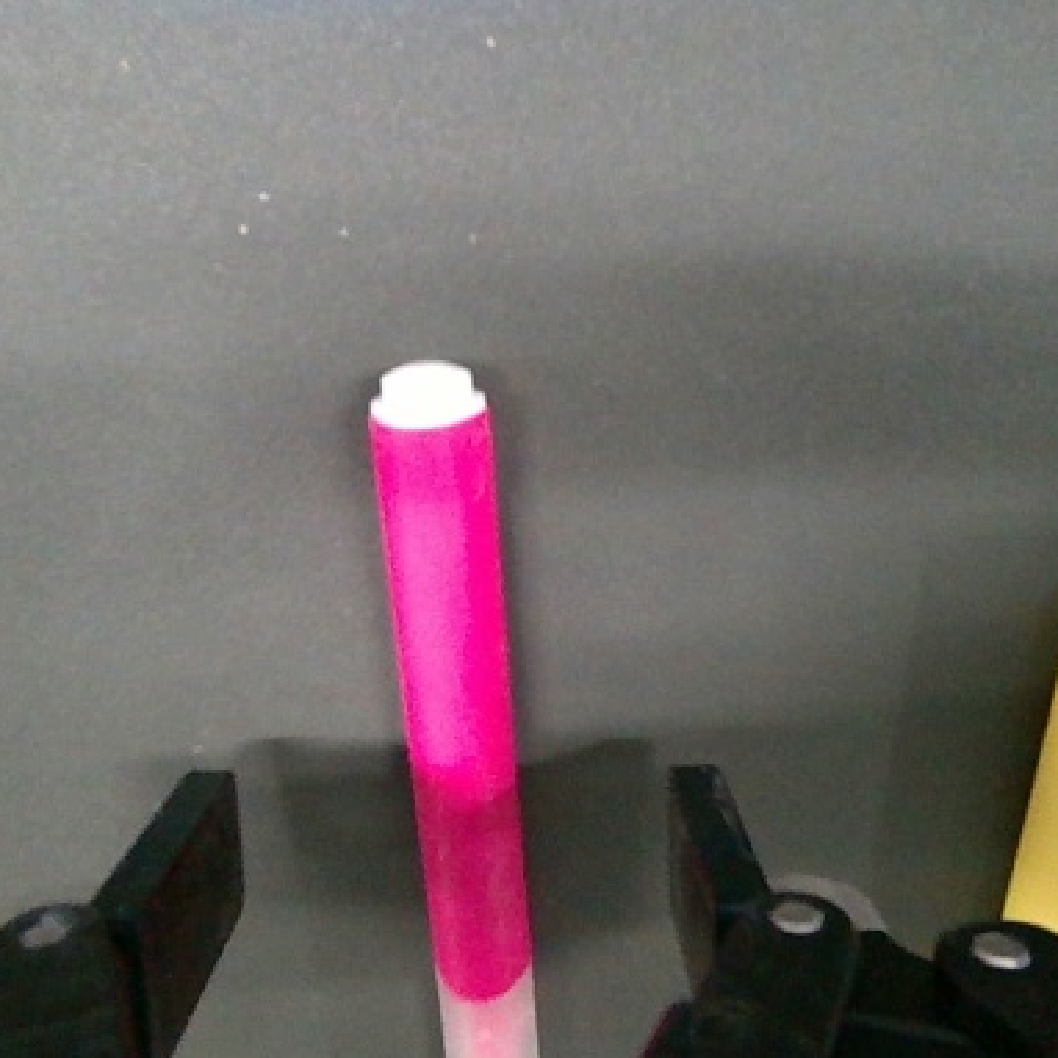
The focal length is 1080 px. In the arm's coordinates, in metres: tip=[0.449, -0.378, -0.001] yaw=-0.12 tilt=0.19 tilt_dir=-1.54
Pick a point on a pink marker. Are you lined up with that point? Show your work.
Pink marker: at (450, 668)
Going straight down, the gripper lands at: (456, 863)
Gap right in the image ≈ 0.000 m
Gap up in the image ≈ 0.034 m
Image right, in the arm's axes = (cos(yaw), sin(yaw)) = (cos(-0.12), sin(-0.12)) = (0.993, -0.120)
Image up, in the arm's axes = (-sin(yaw), cos(yaw)) = (0.120, 0.993)
Move = gap right × image right + gap up × image up = 0.000 × (0.993, -0.120) + 0.034 × (0.120, 0.993) = (0.004, 0.034) m
Target = tip + move = (0.449, -0.378) + (0.004, 0.034) = (0.453, -0.344) m
Distance to move = √(0.004² + 0.034²) = 0.034 m
Lined up (within 0.02 m)? 0.034 ≥ 0.02, so no
